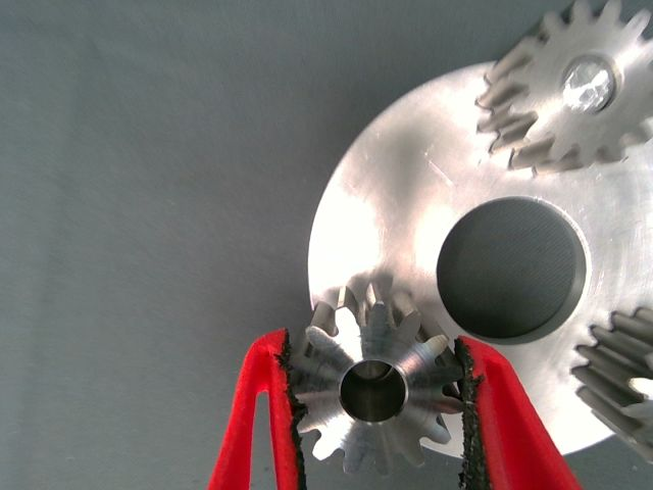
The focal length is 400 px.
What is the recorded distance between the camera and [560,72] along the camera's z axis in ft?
0.33

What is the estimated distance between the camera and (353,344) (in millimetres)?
86

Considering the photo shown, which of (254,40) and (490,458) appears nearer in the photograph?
(490,458)

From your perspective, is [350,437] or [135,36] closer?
[350,437]

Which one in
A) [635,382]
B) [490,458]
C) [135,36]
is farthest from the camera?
[135,36]

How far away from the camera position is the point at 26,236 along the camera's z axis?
138 millimetres

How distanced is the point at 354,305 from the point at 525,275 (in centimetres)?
7.2

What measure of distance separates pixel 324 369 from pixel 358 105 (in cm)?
8.8

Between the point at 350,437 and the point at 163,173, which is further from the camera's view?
the point at 163,173

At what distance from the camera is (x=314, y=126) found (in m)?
0.13

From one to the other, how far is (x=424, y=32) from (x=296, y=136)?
0.05 m

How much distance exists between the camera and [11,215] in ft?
0.45

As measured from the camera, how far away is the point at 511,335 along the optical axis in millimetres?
138

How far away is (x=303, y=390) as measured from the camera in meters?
0.09

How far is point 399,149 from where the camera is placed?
12.5cm

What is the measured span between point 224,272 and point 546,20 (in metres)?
0.12

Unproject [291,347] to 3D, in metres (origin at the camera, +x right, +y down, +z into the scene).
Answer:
(-0.010, 0.022, 0.090)

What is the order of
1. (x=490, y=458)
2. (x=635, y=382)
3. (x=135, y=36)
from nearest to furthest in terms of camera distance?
(x=490, y=458) < (x=635, y=382) < (x=135, y=36)

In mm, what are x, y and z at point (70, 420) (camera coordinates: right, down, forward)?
(-97, 63, 145)

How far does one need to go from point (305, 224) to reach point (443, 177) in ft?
0.16

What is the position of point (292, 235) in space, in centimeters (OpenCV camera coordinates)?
(-1.4, -0.5, 13.7)

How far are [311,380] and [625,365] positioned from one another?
0.10m

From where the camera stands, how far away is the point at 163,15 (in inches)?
5.12
